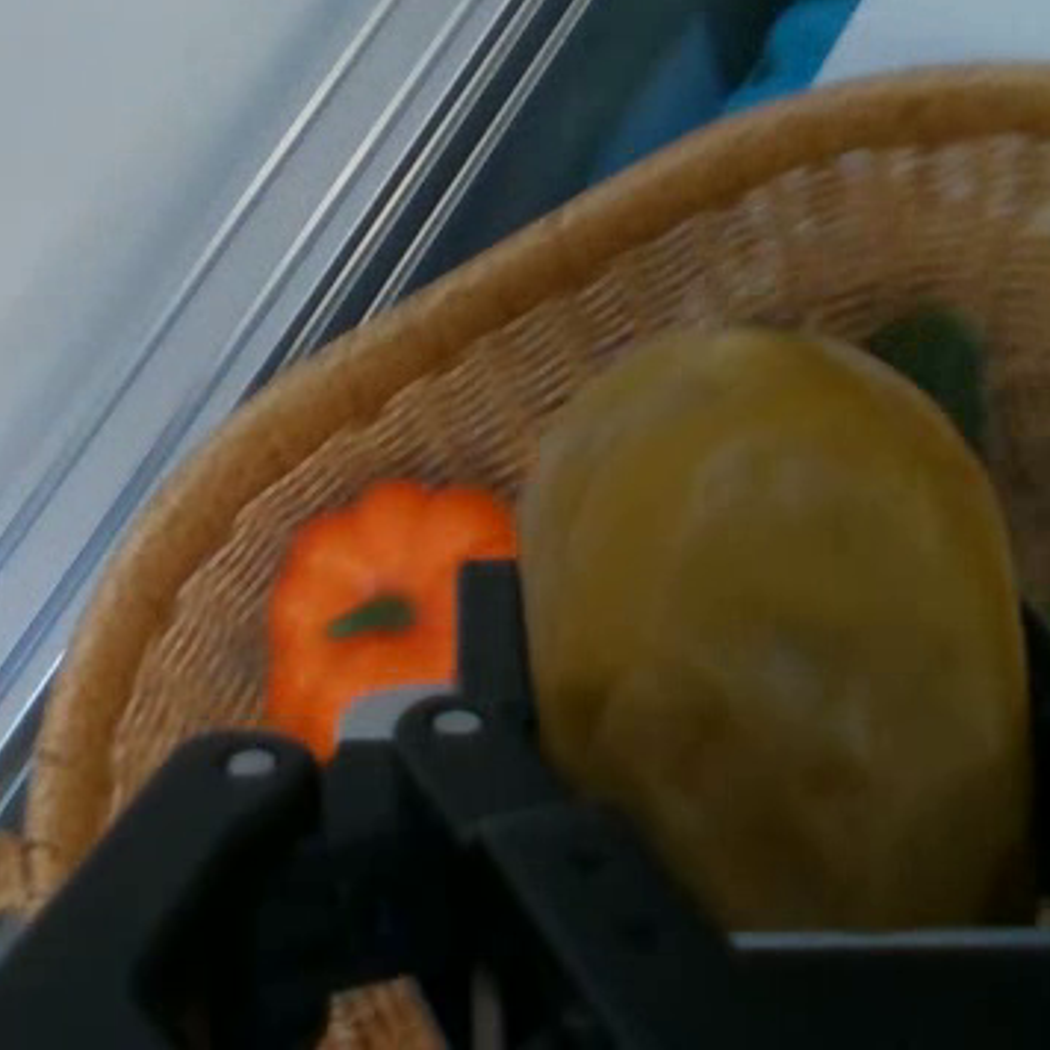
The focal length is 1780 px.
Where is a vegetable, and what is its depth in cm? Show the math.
Location: (783, 668)
Edges: (533, 647), (1016, 616)
Apparent size = √((1016 - 533)² + (647 - 616)²) = 484 px
Actual size ≈ 3.9 cm
Distance from the camera = focal length · actual size / apparent size = 1780 · 3.9 / 484 = 14.3 cm
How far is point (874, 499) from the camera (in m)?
0.143
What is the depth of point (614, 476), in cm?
15.2
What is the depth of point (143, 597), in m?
0.476
